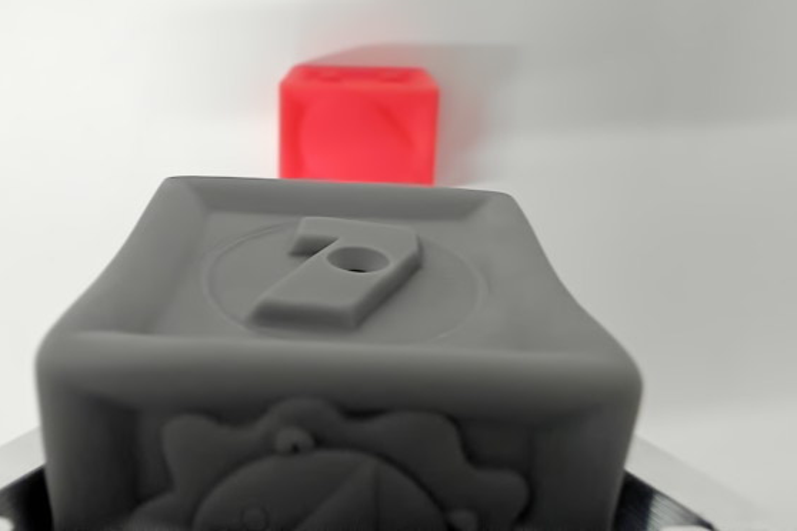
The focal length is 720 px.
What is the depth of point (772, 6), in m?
0.281
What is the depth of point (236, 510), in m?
0.074
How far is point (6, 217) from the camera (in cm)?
30.9
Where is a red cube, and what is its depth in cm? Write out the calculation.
Position in the image: (354, 123)
Edge pixels: (280, 121), (436, 126)
Size in the image = √((436 - 280)² + (126 - 121)²) = 156 px
Physical size ≈ 5.3 cm
Distance = focal length × physical size / size in the image = 720 × 5.3 / 156 = 24.5 cm
